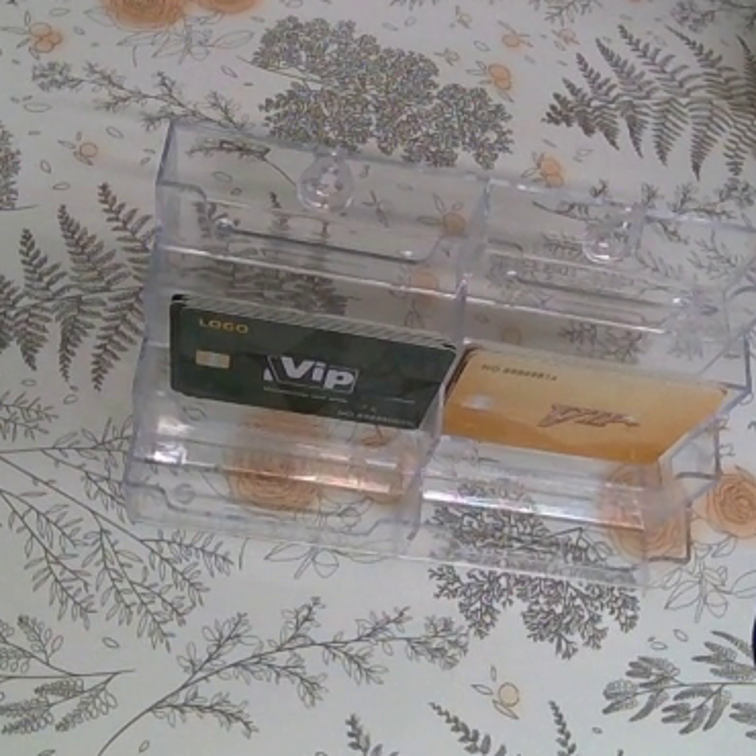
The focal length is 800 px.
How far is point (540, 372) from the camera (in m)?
0.252
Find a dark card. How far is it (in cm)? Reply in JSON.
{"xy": [305, 368], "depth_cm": 26.0}
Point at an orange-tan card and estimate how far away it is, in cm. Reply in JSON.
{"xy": [591, 419], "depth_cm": 27.2}
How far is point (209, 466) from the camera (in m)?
0.295
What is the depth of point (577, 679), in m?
0.285
